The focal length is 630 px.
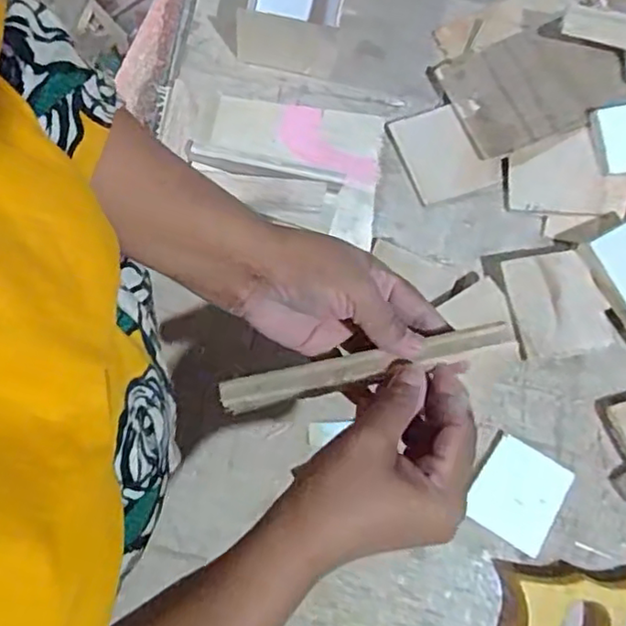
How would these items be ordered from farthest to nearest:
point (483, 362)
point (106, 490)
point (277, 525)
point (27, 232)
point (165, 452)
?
1. point (483, 362)
2. point (165, 452)
3. point (277, 525)
4. point (106, 490)
5. point (27, 232)

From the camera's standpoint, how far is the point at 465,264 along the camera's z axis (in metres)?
0.579

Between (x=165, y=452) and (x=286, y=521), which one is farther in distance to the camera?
(x=165, y=452)

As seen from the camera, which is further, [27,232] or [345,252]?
[345,252]

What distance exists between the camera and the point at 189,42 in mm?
592

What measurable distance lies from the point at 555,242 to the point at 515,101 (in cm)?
13.1

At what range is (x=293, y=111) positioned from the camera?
588mm

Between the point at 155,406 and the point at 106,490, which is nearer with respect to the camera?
the point at 106,490

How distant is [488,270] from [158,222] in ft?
1.056

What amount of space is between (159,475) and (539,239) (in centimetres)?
40.0

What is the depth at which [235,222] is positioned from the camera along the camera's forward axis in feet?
1.161

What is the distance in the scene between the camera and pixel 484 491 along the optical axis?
1.769ft

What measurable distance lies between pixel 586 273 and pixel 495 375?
4.51 inches

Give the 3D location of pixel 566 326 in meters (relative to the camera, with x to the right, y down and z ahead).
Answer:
(0.199, 0.008, 0.563)

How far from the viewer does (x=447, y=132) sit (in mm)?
596

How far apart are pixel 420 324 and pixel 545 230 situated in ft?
0.832

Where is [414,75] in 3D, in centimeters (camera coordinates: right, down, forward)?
(9.0, -22.7, 61.4)

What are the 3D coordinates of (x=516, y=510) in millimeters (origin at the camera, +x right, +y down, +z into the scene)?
(151, 152, 542)

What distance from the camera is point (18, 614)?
7.98 inches

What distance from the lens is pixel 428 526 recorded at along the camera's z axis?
338 millimetres

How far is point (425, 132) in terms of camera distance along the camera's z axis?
59.6 cm

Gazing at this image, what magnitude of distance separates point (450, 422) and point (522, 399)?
0.739 ft

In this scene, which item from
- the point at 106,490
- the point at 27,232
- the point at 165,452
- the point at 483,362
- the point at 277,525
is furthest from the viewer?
the point at 483,362
